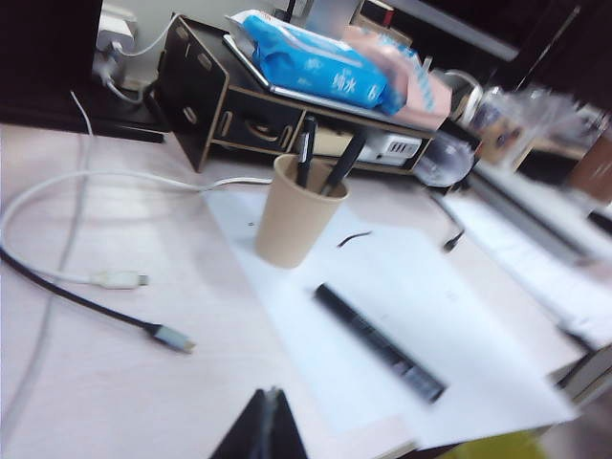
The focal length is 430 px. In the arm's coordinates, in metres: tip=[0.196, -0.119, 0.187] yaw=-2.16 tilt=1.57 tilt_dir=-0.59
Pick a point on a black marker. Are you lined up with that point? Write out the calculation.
Black marker: pixel (411, 372)
Going straight down, the gripper lands: below the image
Error right in the image: about 0.157 m
Error up in the image: about 0.199 m
Image right, in the arm's axes = (cos(yaw), sin(yaw)) = (cos(-2.16), sin(-2.16)) = (-0.556, -0.831)
Image up, in the arm's axes = (-sin(yaw), cos(yaw)) = (0.831, -0.556)
Move = error right * image right + error up * image up = 0.157 * (-0.556, -0.831) + 0.199 * (0.831, -0.556) = (0.078, -0.241) m
Target = tip + move = (0.196, -0.119) + (0.078, -0.241) = (0.274, -0.360) m
Distance to move = sqrt(0.078^2 + (-0.241)^2) = 0.253 m
Lined up (within 0.02 m)? 0.253 >= 0.02, so no
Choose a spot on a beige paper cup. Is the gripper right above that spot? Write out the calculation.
Beige paper cup: pixel (298, 214)
Going straight down, the gripper lands: below the image
Error right in the image: about 0.028 m
Error up in the image: about 0.281 m
Image right, in the arm's axes = (cos(yaw), sin(yaw)) = (cos(-2.16), sin(-2.16)) = (-0.556, -0.831)
Image up, in the arm's axes = (-sin(yaw), cos(yaw)) = (0.831, -0.556)
Move = error right * image right + error up * image up = 0.028 * (-0.556, -0.831) + 0.281 * (0.831, -0.556) = (0.218, -0.180) m
Target = tip + move = (0.196, -0.119) + (0.218, -0.180) = (0.414, -0.299) m
Distance to move = sqrt(0.218^2 + (-0.180)^2) = 0.283 m
Lined up (within 0.02 m)? 0.283 >= 0.02, so no
